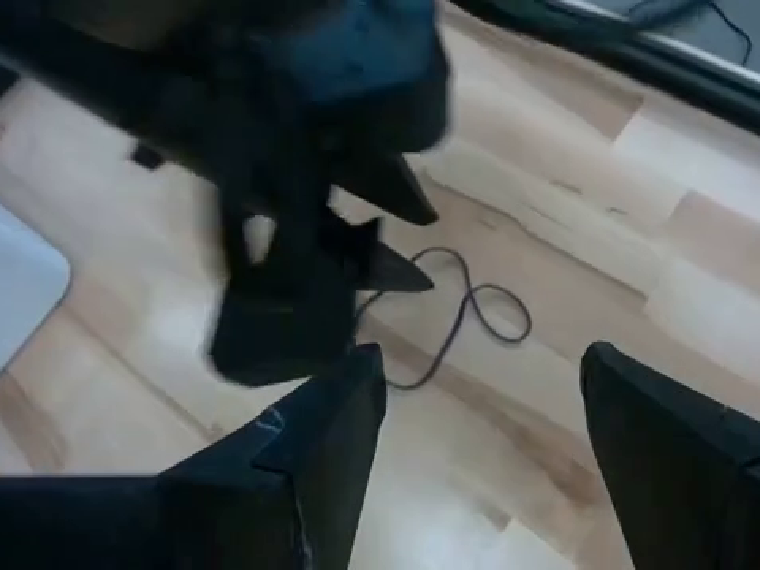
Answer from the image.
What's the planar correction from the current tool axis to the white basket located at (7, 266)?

27.8cm to the left; 4.6cm down.

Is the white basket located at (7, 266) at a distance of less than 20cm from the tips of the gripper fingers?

Nope.

